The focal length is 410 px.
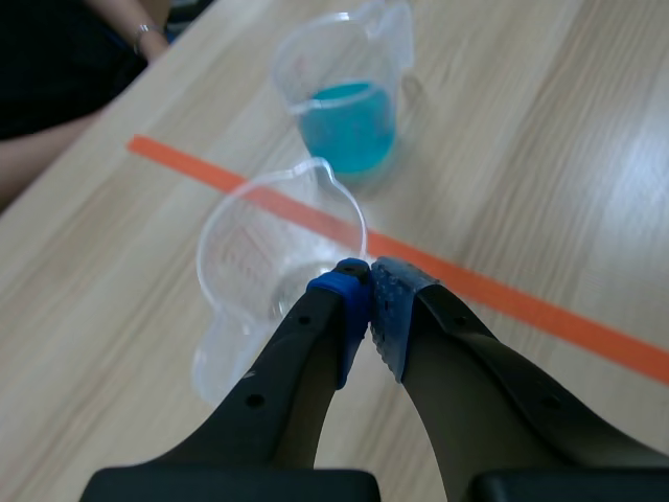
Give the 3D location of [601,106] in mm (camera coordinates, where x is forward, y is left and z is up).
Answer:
(332, -216, 125)

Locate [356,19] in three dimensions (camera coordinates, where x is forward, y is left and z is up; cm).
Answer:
(30.2, -1.4, 17.8)

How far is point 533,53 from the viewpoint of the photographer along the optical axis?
37.3 centimetres

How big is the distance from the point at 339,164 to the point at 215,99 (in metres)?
0.176

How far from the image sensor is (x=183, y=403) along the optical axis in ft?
0.912

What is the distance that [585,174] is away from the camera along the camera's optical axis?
30.5 centimetres

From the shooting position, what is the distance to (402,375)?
102 mm

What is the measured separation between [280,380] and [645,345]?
10.47 inches

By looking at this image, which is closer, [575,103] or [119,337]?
[119,337]

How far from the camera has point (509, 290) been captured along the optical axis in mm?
275

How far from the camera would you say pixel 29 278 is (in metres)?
0.352

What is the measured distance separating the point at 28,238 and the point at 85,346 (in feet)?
0.459

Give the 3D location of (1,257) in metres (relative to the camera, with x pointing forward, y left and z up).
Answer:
(0.369, 0.305, 0.001)

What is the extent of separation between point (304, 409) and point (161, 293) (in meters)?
0.285

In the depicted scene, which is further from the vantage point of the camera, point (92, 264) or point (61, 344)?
point (92, 264)

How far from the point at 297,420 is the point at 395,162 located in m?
0.301

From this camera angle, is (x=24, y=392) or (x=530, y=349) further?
(x=24, y=392)

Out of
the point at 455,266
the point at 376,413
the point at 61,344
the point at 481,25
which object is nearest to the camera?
the point at 376,413

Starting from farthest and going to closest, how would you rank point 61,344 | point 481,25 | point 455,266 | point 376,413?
point 481,25 → point 61,344 → point 455,266 → point 376,413

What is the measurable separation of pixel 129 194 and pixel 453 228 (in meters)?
0.290

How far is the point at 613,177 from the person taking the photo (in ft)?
0.986

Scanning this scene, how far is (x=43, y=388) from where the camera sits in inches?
11.85

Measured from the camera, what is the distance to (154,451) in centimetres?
26.6
